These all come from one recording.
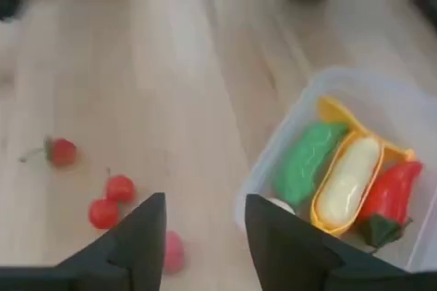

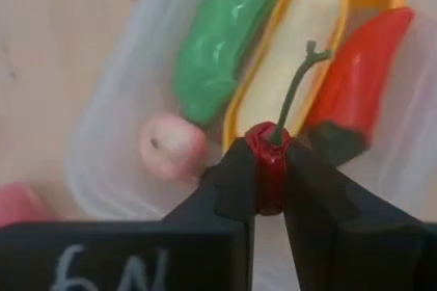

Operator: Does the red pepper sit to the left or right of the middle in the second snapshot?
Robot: Right.
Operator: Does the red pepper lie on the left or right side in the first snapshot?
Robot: Right.
